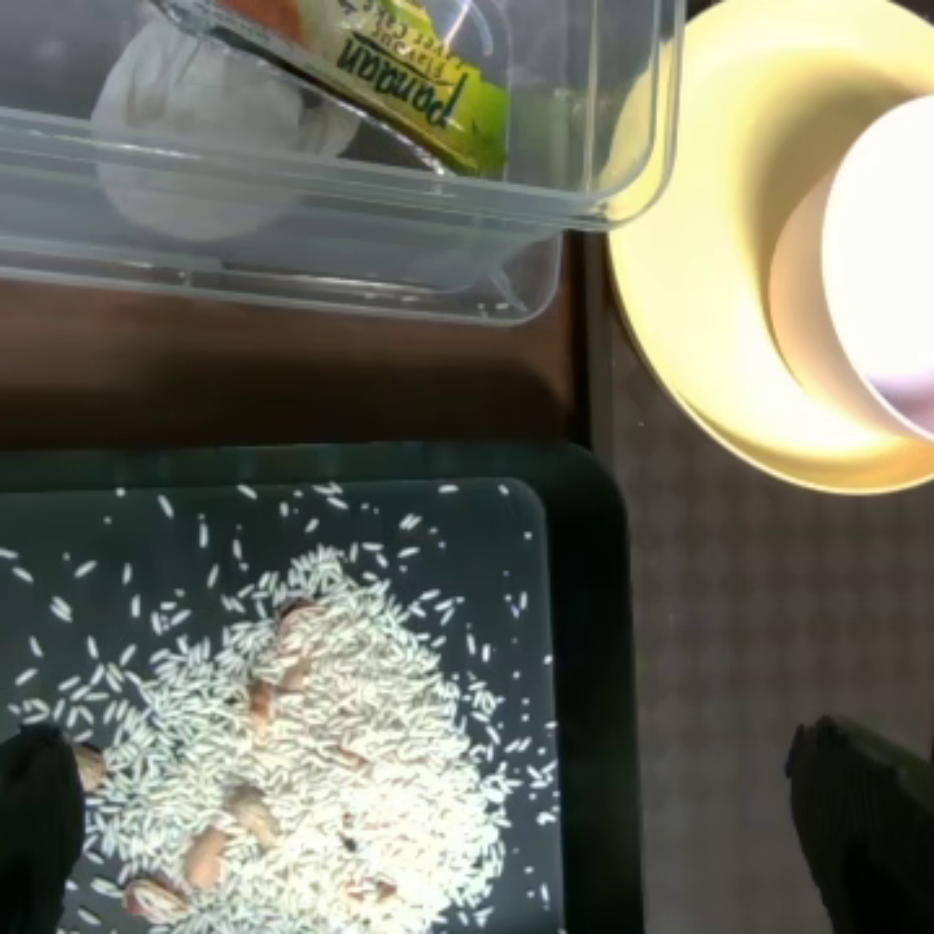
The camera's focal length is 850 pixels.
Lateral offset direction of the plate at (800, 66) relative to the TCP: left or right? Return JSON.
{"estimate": "right"}
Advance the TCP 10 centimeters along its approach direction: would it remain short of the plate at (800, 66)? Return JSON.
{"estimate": true}
